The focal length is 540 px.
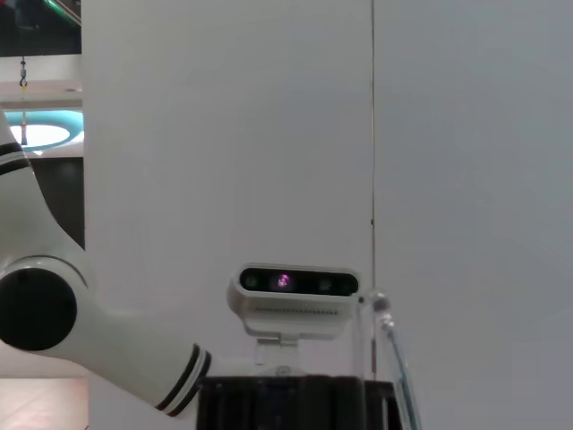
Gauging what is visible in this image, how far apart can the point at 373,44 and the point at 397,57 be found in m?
0.037

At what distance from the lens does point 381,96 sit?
735mm

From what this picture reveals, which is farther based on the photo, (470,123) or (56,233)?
(470,123)

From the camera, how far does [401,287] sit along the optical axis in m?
0.746

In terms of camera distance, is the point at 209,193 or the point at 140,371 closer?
the point at 140,371

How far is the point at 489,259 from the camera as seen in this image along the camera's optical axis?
735 mm

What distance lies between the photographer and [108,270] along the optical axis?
30.38 inches

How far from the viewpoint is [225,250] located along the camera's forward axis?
29.97 inches

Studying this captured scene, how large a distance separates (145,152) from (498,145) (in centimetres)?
48.2

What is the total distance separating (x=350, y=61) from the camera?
2.413 feet

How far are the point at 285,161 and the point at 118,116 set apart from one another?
0.243m

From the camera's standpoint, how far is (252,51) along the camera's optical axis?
29.41 inches

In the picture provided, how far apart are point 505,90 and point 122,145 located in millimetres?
526

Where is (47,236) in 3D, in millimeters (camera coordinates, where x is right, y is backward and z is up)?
(-204, -455, -16)

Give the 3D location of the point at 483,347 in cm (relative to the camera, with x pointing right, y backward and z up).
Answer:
(25.8, -74.2, -17.7)

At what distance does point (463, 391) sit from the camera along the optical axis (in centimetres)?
74.5

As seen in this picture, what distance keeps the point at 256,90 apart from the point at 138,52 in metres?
0.174

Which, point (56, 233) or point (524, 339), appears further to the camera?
point (524, 339)

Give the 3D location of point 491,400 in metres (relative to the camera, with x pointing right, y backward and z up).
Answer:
(0.270, -0.743, -0.250)

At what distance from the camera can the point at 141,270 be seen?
77.0cm

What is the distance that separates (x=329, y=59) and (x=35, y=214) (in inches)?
17.46
